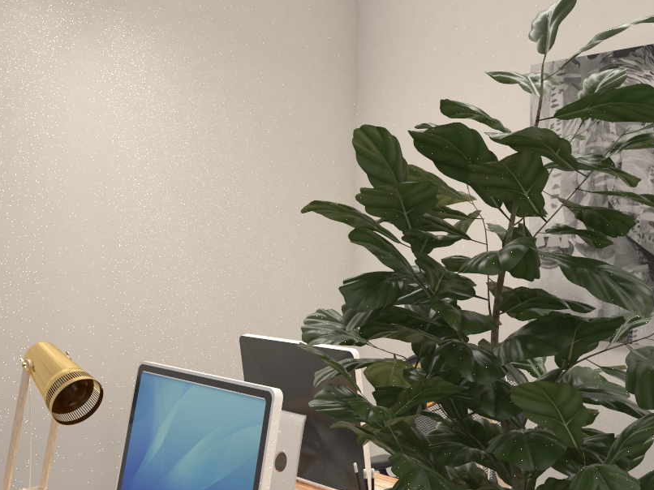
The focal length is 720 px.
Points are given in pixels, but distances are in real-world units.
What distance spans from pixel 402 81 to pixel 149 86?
133 centimetres

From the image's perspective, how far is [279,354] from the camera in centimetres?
213

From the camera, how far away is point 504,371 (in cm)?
69

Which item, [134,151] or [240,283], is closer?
[134,151]

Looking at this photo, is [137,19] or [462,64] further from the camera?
[462,64]

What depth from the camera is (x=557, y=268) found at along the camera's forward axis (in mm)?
3025

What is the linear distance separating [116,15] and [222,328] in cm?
140

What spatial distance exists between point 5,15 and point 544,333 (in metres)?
2.49

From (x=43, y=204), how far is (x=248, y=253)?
3.24 ft

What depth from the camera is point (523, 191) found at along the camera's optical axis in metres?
0.72

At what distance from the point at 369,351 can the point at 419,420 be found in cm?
100

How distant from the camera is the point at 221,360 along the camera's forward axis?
3.28 metres

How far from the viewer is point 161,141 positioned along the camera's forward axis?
3046 mm

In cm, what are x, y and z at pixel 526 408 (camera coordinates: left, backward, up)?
(-17, -60, -14)

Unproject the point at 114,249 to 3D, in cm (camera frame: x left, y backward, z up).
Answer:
(84, -290, -2)

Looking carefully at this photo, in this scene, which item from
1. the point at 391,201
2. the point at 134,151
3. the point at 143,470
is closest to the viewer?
the point at 391,201

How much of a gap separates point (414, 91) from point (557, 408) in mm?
3191

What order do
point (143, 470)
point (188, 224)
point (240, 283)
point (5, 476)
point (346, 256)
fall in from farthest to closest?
point (346, 256) → point (240, 283) → point (188, 224) → point (5, 476) → point (143, 470)

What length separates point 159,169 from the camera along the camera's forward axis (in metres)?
3.04

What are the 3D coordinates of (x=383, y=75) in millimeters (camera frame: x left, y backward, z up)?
(-299, -3780, 895)

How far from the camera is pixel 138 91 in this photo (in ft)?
9.73

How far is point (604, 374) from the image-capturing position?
2.92m
